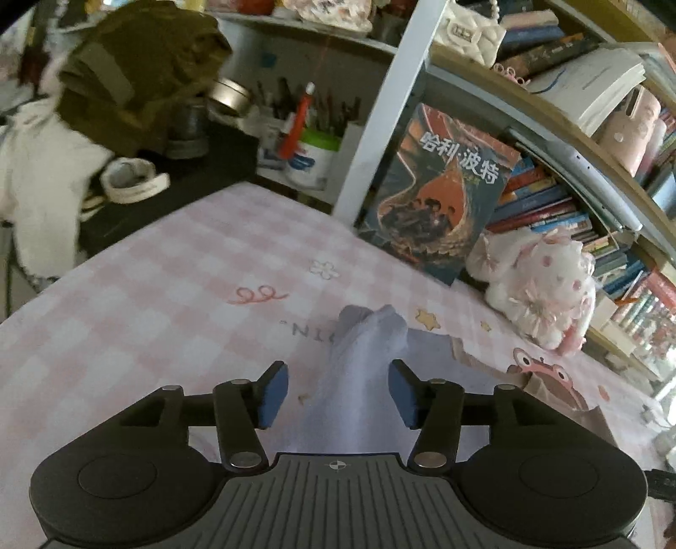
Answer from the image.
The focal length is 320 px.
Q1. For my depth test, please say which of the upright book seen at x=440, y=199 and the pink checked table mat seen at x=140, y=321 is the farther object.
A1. The upright book.

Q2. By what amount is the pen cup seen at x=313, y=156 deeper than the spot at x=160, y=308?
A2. 10.8 inches behind.

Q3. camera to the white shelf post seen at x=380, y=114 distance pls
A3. About 15.7 inches.

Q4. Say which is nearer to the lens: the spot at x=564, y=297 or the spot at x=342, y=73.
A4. I'd say the spot at x=564, y=297.

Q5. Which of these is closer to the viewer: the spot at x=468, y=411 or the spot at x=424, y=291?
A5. Closer: the spot at x=468, y=411

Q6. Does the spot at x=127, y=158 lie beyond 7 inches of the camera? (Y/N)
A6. Y

